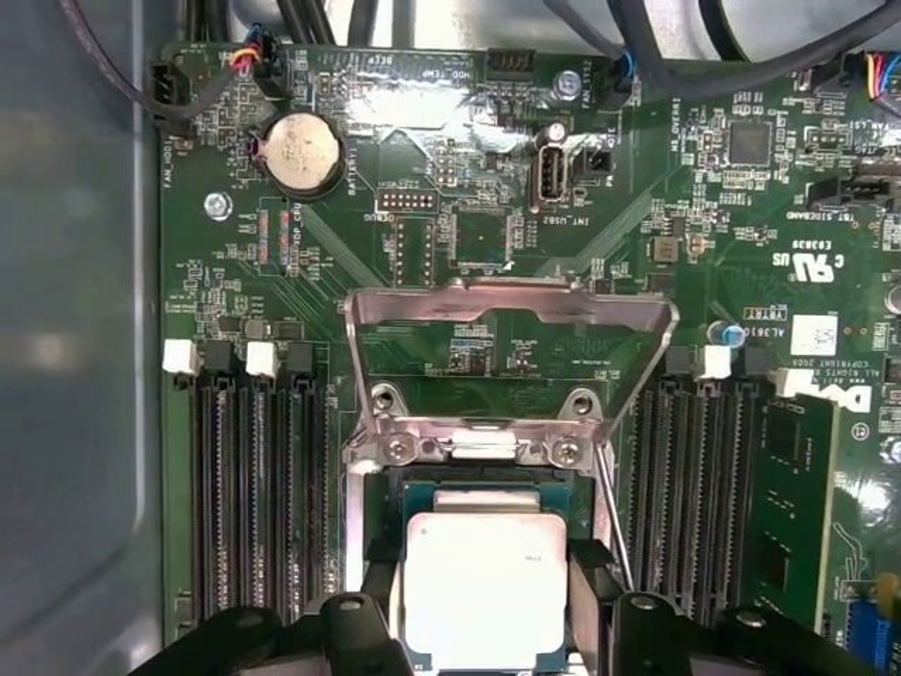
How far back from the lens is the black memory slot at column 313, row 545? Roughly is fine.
16 cm
